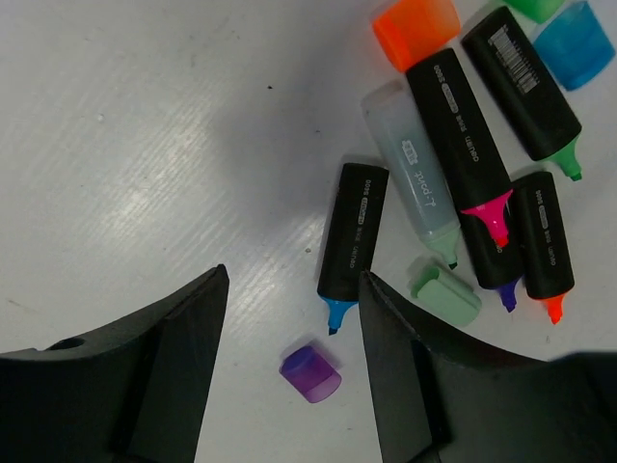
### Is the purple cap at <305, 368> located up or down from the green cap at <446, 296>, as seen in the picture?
down

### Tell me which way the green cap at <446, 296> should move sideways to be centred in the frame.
left

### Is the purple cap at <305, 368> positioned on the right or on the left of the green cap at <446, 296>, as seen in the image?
left

